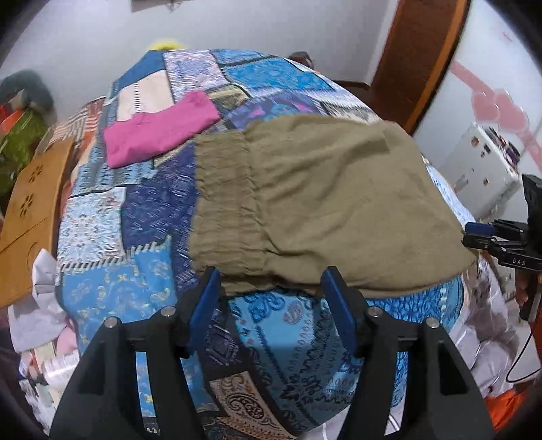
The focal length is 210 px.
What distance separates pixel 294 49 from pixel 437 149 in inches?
54.03

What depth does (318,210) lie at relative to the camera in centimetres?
17.1

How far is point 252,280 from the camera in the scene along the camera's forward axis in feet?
0.467

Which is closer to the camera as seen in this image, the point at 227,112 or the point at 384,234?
the point at 384,234

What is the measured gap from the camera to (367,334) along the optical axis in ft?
0.212

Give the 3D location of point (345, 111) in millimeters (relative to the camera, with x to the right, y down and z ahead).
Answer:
(166, -242, 407)

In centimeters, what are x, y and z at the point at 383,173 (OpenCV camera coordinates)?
(12.2, -4.9, 20.2)

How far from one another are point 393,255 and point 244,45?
1671 mm

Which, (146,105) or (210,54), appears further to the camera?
(210,54)

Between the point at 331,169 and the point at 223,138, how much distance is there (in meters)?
0.116

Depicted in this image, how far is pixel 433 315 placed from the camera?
0.136m

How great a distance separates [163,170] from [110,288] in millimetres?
209

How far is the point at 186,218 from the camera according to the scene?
0.231 meters

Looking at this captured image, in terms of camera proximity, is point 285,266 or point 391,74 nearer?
point 285,266

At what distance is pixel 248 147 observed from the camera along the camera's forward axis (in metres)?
0.200

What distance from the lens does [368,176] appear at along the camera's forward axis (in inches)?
7.65

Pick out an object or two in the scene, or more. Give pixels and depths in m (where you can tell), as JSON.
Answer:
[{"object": "wooden board", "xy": [30, 210]}, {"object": "white appliance", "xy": [480, 162]}, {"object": "olive-brown pants", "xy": [321, 203], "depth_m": 0.174}, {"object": "patchwork bedspread", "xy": [136, 220], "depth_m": 0.249}, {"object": "wooden door", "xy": [416, 58]}, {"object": "folded pink garment", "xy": [159, 130], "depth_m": 0.365}]

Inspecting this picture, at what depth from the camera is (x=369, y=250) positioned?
15.3 centimetres
